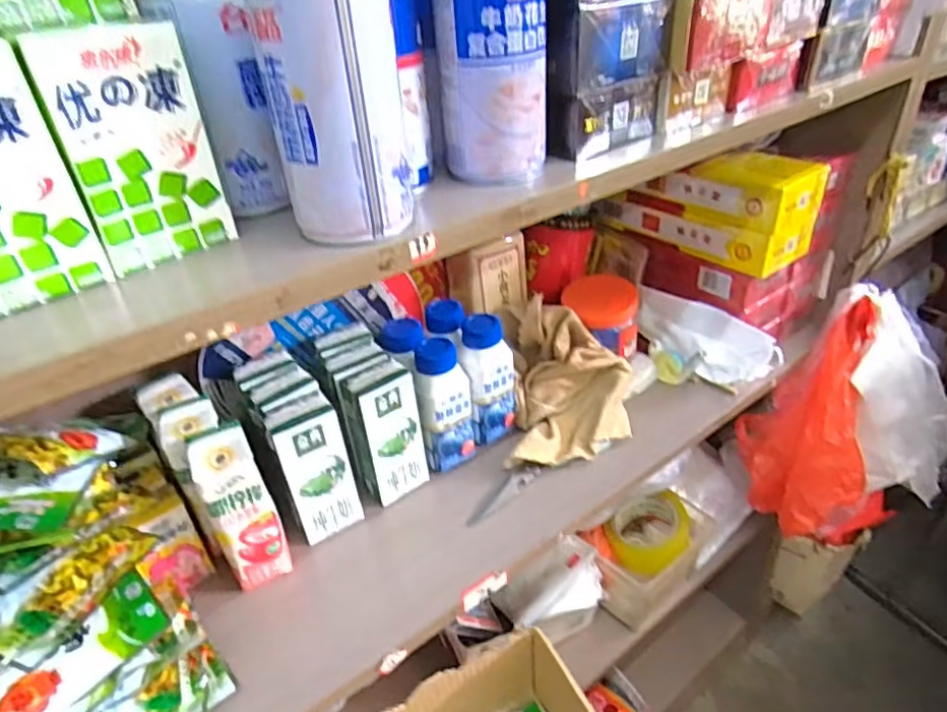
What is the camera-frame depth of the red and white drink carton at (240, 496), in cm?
48.9
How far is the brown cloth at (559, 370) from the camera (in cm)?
62.3
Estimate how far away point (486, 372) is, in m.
0.605
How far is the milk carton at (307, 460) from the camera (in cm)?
52.6
